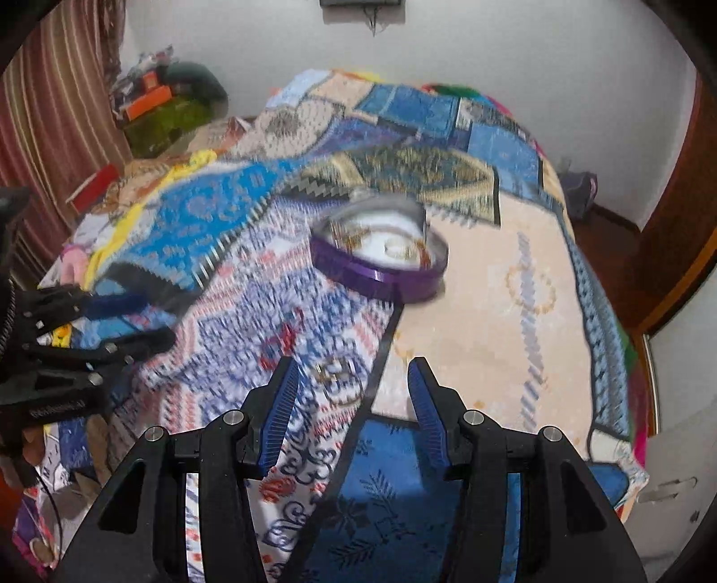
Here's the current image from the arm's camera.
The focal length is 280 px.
- range delta point [464, 145] minus point [175, 457]: 483 mm
- range delta point [410, 220] minus point [361, 416]: 93 mm
- range delta point [441, 169] minus point [414, 530]: 218 mm
- point [464, 145] / point [361, 416] distance: 643 mm
- sensor-to-point [254, 423] distance: 76 mm
